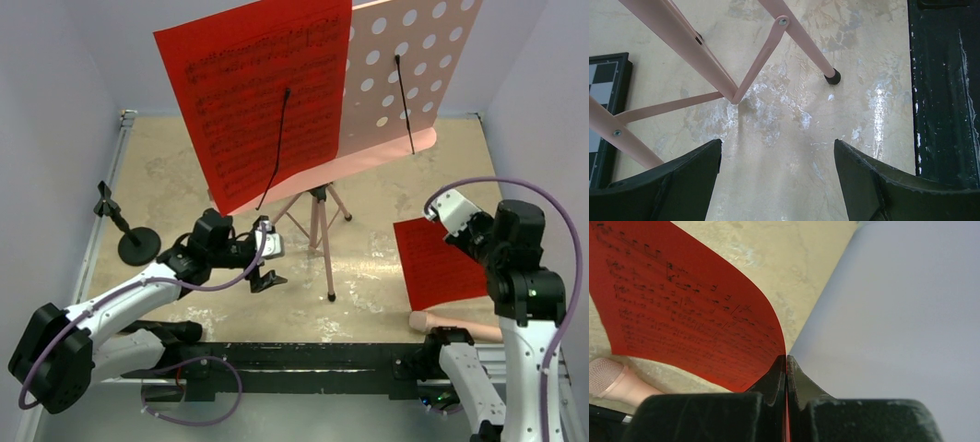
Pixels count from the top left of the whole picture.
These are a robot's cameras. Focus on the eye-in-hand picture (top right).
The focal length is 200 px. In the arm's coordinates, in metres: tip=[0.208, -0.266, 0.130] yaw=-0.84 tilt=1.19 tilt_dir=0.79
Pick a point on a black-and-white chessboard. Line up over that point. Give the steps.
Black-and-white chessboard: at (602, 92)
Going straight down, the gripper lands at: (794, 160)
Error right in the picture: about -0.289 m
Error up in the picture: about 0.102 m
Picture right, in the arm's axes = (cos(yaw), sin(yaw)) = (cos(-0.84), sin(-0.84)) = (0.667, -0.745)
Picture up, in the arm's axes = (-sin(yaw), cos(yaw)) = (0.745, 0.667)
Move = error right * picture right + error up * picture up = -0.289 * (0.667, -0.745) + 0.102 * (0.745, 0.667) = (-0.117, 0.283) m
Target = tip + move = (0.208, -0.266) + (-0.117, 0.283) = (0.091, 0.017) m
Length of the move = sqrt((-0.117)^2 + 0.283^2) = 0.306 m
Already lined up (within 0.02 m)? 0.306 >= 0.02, so no
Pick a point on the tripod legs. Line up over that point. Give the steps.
Tripod legs: at (681, 41)
Going straight down, the gripper lands at: (794, 160)
Error right in the picture: about -0.069 m
Error up in the picture: about 0.074 m
Picture right, in the arm's axes = (cos(yaw), sin(yaw)) = (cos(-0.84), sin(-0.84)) = (0.667, -0.745)
Picture up, in the arm's axes = (-sin(yaw), cos(yaw)) = (0.745, 0.667)
Move = error right * picture right + error up * picture up = -0.069 * (0.667, -0.745) + 0.074 * (0.745, 0.667) = (0.009, 0.101) m
Target = tip + move = (0.208, -0.266) + (0.009, 0.101) = (0.217, -0.165) m
Length of the move = sqrt(0.009^2 + 0.101^2) = 0.101 m
Already lined up (within 0.02 m)? 0.101 >= 0.02, so no
